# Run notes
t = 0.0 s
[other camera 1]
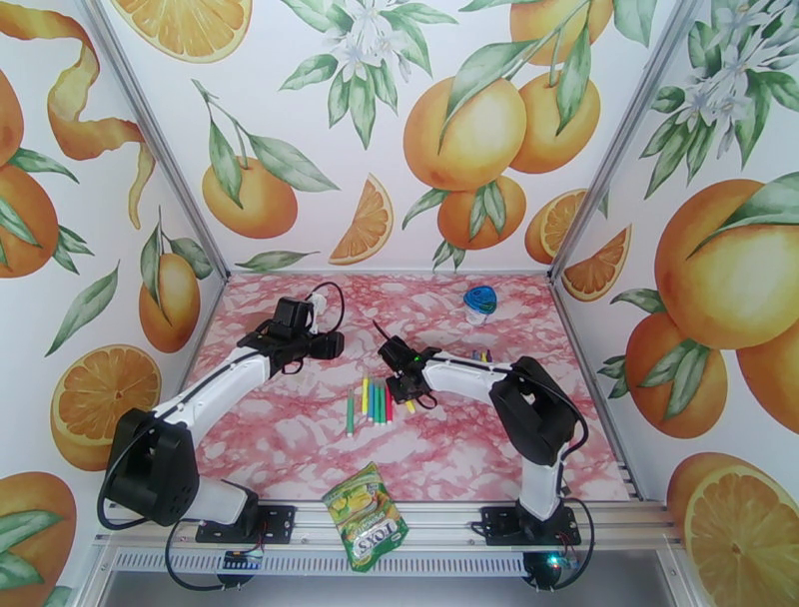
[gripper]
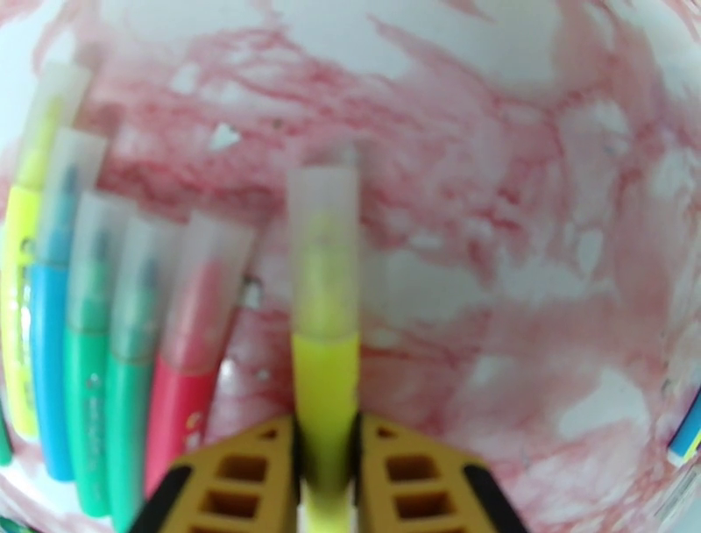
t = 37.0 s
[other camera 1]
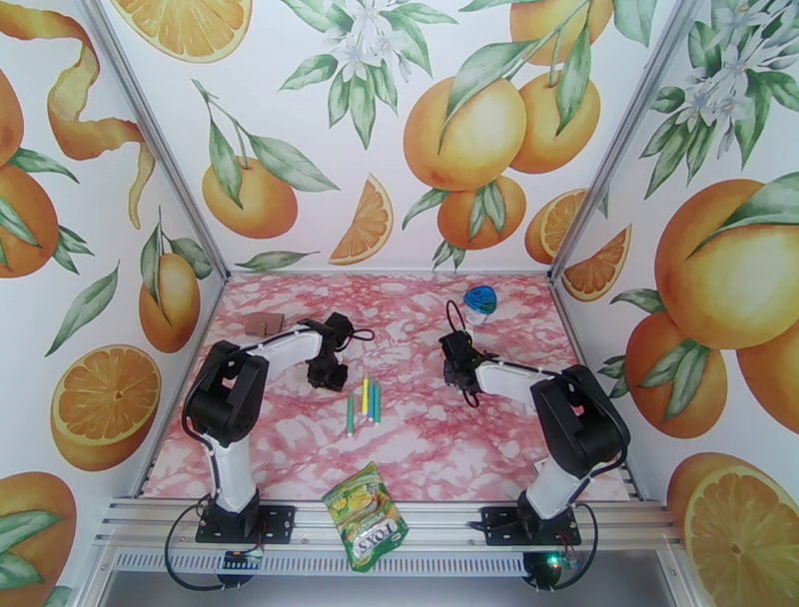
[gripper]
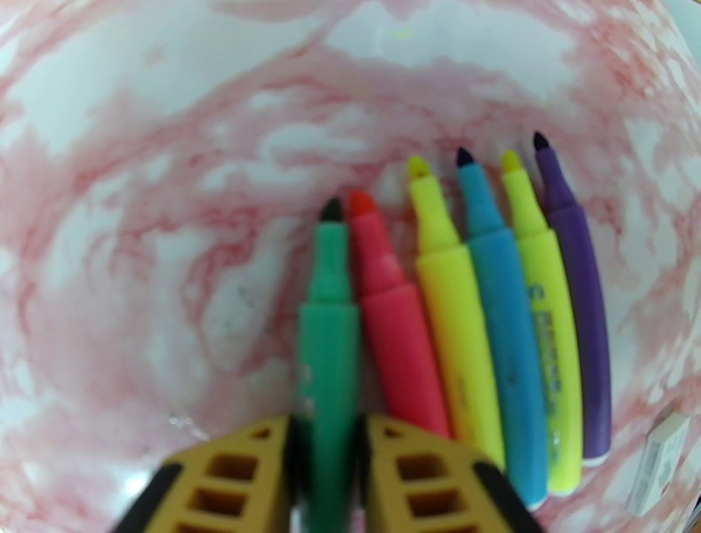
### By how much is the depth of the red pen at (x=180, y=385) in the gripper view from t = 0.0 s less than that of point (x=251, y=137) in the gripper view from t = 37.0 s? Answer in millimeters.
20

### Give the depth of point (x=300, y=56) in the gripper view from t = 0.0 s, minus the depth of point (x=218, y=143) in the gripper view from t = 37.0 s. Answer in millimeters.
-21

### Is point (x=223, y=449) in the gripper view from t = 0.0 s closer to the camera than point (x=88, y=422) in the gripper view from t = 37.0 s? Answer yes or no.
yes

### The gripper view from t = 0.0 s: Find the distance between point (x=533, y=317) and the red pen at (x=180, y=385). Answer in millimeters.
94

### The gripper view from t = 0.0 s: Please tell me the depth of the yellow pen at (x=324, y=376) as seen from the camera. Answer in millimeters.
76

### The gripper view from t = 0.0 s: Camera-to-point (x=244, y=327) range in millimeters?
88

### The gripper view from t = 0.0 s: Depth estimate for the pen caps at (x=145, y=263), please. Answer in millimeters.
79

